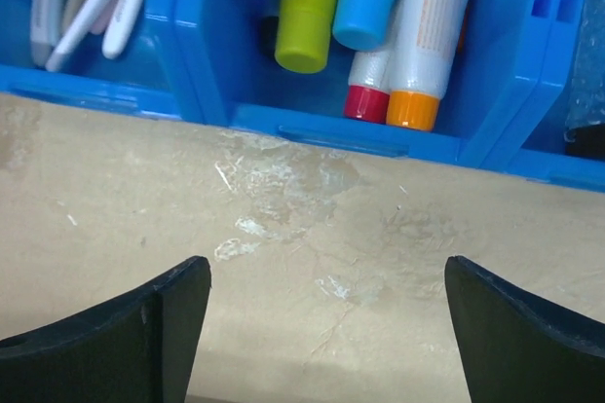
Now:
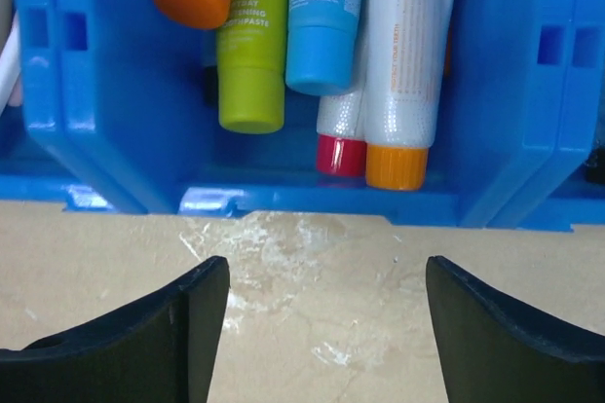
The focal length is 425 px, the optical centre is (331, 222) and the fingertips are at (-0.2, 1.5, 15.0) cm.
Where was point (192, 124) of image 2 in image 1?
[249, 59]
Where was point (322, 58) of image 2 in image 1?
[366, 12]
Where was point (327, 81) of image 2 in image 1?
[367, 31]
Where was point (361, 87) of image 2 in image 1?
[391, 46]
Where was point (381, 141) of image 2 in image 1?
[403, 86]
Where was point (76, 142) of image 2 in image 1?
[178, 35]
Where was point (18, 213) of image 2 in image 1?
[78, 127]
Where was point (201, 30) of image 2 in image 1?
out of view
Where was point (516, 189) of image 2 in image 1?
[506, 123]
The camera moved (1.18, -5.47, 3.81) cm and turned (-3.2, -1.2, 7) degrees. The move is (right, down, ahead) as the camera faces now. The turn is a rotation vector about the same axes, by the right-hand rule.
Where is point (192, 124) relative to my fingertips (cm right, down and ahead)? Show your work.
Match in image 1: (249, 59)
Lens distortion: small
Without the rotation = (249, 59) rotated by (3.2, 1.2, -7) degrees = (235, 43)
Disparity in y = 43 − 124 = -81 px
Pixels from centre = 43 − 222 = -179 px
Depth = (focal length × move down − pixels from centre × move ahead) / disparity = (425 × (-5.47) − (-179) × 3.81) / (-81) = (-2324.75 − (-681.99)) / (-81) = -1642.76 / (-81) = 20.3 cm
Right of the camera = (x − centre x) × depth / focal length = (192 − 331) × 20.3 / 425 = -6.6 cm
Down from the camera = (y − centre y) × depth / focal length = (124 − 222) × 20.3 / 425 = -4.7 cm
From the fingertips = (right, down, depth) − fingertips = (-6.6, -4.7, 20.3) − (-0.2, 1.5, 15.0) = (-6.4, -6.2, 5.3) cm
Would the fingertips close on that exact spot? no
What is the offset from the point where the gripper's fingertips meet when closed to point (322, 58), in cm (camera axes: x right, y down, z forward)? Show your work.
Match in image 1: (366, 12)
Lens distortion: small
Without the rotation = (366, 12) rotated by (3.2, 1.2, -7) degrees = (348, -22)
Disparity in y = -22 − 58 = -80 px
Pixels from centre = -22 − 222 = -244 px
Depth = (focal length × move down − pixels from centre × move ahead) / disparity = (425 × (-5.47) − (-244) × 3.81) / (-80) = (-2324.75 − (-929.64)) / (-80) = -1395.11 / (-80) = 17.4 cm
Right of the camera = (x − centre x) × depth / focal length = (322 − 331) × 17.4 / 425 = -0.4 cm
Down from the camera = (y − centre y) × depth / focal length = (58 − 222) × 17.4 / 425 = -6.7 cm
From the fingertips = (right, down, depth) − fingertips = (-0.4, -6.7, 17.4) − (-0.2, 1.5, 15.0) = (-0.2, -8.2, 2.4) cm
Would the fingertips close on that exact spot? no
